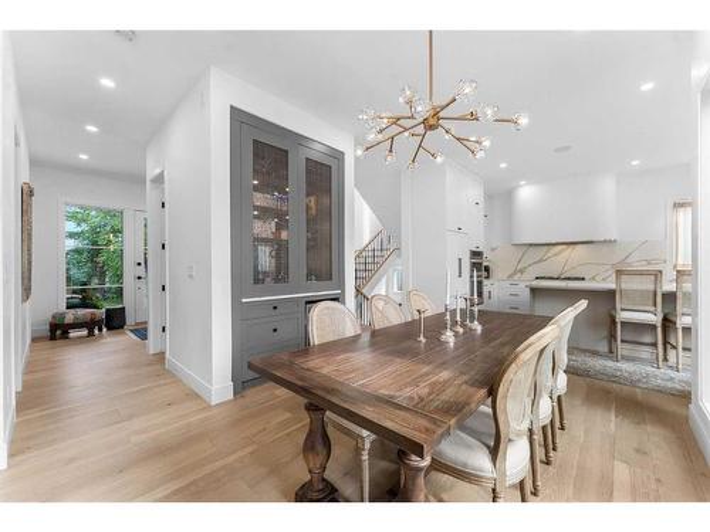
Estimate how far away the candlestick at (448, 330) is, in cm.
179.5
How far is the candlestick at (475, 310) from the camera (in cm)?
210.3
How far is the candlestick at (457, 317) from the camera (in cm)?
202.4
